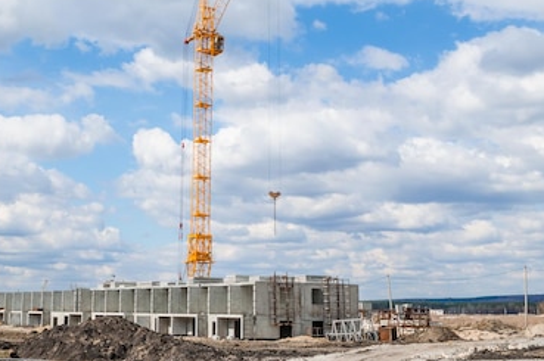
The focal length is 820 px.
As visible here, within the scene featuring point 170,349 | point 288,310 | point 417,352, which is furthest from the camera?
point 288,310

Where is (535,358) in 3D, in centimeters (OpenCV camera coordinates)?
(1405, 953, 4575)

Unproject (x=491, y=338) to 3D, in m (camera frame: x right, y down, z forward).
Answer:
(18.35, 13.24, 71.45)

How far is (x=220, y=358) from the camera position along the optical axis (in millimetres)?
38820

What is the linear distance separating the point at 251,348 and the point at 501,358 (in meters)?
20.0

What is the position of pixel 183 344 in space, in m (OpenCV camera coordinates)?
(-4.48, 8.27, 41.63)

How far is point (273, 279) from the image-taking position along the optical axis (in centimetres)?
7400

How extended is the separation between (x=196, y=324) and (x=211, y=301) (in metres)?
3.38

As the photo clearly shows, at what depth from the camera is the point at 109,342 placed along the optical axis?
41.8 m

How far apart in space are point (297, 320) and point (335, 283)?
211 inches

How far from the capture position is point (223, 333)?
253 feet

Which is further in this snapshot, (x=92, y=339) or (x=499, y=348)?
(x=499, y=348)

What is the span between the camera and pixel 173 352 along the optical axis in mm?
39258

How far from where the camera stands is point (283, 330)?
74.7 metres

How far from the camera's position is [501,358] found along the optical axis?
45.4m

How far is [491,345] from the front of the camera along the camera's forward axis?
57581mm

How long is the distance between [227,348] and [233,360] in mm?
19929

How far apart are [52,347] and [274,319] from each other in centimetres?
3292

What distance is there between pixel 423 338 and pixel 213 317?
20.0 m

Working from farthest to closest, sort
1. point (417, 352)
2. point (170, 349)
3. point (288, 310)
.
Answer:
1. point (288, 310)
2. point (417, 352)
3. point (170, 349)

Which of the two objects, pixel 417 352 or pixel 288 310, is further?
pixel 288 310

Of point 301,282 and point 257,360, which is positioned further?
point 301,282

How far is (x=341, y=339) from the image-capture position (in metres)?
72.4
